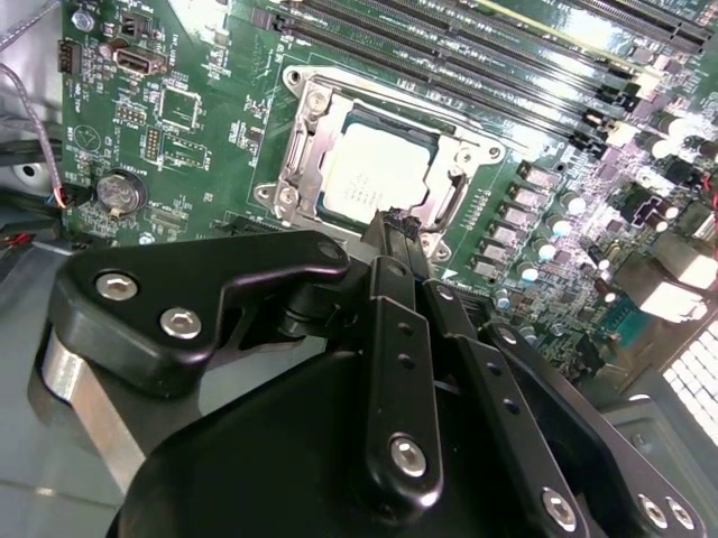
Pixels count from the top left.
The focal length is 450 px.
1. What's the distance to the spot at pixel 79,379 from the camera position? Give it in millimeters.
around 71 millimeters
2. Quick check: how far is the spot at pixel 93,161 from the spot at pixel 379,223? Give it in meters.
around 0.150 meters
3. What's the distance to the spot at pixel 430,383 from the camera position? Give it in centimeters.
around 8.0 centimeters
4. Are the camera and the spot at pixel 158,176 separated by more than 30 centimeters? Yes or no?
no
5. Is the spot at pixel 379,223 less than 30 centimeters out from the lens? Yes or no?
yes
